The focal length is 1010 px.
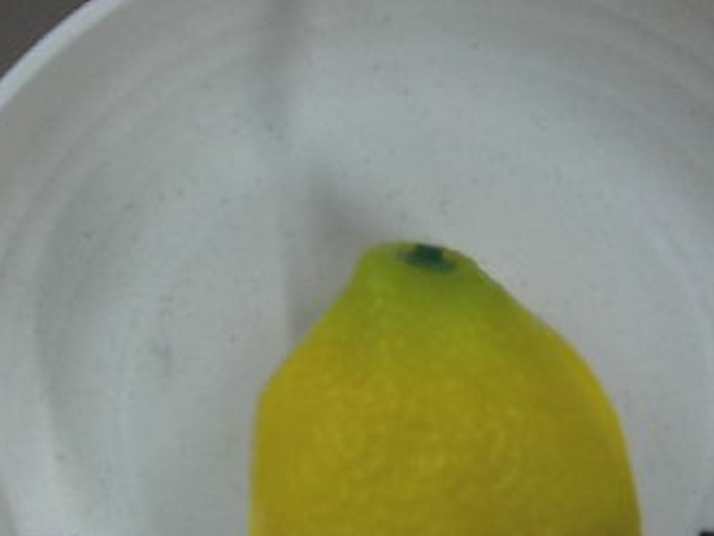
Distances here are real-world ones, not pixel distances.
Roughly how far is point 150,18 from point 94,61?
0.038ft

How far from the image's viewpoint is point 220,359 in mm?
191

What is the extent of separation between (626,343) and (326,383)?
7.6 cm

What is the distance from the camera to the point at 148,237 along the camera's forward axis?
18.3 centimetres

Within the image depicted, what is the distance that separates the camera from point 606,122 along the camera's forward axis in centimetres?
18.3

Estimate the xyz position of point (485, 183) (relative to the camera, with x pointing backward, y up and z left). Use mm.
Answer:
(-186, 16, -23)

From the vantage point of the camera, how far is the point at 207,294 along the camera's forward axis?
188mm

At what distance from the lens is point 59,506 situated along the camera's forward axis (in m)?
0.195

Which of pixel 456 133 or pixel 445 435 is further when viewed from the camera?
pixel 456 133

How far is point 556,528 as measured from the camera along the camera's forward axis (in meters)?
0.139

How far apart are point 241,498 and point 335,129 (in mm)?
75

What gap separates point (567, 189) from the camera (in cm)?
18.7

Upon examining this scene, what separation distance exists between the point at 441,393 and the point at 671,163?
2.93 inches

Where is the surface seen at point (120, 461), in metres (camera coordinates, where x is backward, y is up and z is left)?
(-0.195, -0.037, 0.046)

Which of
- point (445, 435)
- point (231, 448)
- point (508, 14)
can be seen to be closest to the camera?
point (445, 435)

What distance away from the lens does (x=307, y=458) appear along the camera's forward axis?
14.4 centimetres

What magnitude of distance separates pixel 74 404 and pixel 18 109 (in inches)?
2.44

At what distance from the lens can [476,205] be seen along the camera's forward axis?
0.187 m

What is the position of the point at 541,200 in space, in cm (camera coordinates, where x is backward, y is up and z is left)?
(-18.7, 1.3, -3.4)

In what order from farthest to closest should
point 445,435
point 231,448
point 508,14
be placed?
point 231,448, point 508,14, point 445,435

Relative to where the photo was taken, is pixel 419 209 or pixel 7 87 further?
pixel 419 209

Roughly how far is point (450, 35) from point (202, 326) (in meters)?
0.070

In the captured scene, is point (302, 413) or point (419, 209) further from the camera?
point (419, 209)
